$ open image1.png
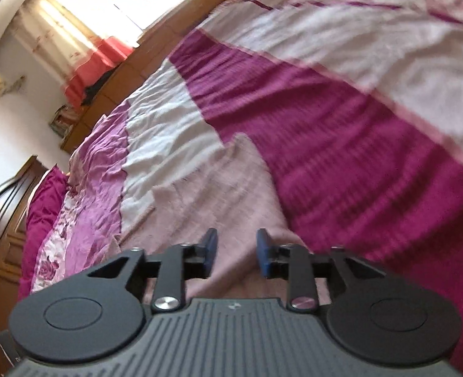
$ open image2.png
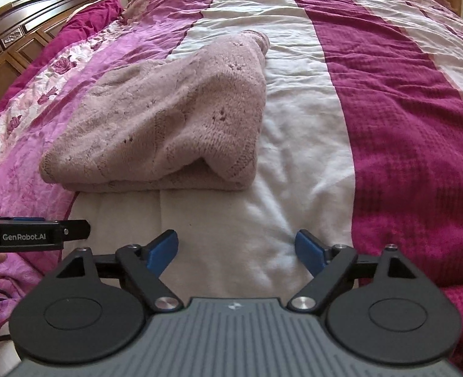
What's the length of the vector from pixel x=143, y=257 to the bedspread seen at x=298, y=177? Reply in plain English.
The Euclidean distance from pixel x=143, y=257 to the bedspread seen at x=298, y=177 measures 0.128 m.
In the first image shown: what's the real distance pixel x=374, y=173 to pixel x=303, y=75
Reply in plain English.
The vector from pixel x=374, y=173 to pixel x=303, y=75 has a length of 0.200 m.
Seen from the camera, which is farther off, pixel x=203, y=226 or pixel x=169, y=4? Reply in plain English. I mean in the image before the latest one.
As for pixel x=203, y=226 and pixel x=169, y=4, the farther away is pixel x=169, y=4.
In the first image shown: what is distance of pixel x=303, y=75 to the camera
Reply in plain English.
The estimated depth of pixel x=303, y=75 from the camera is 0.301 m.
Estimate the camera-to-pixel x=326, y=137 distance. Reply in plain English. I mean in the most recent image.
Pixel x=326, y=137 lies at roughly 0.187 m from the camera.
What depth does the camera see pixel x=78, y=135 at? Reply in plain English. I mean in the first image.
Along the camera's viewing axis, pixel x=78, y=135 is 2.112 m out.
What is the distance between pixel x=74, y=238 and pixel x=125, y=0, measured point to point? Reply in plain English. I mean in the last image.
The direct distance between pixel x=74, y=238 and pixel x=125, y=0 works out to 2.818 m.
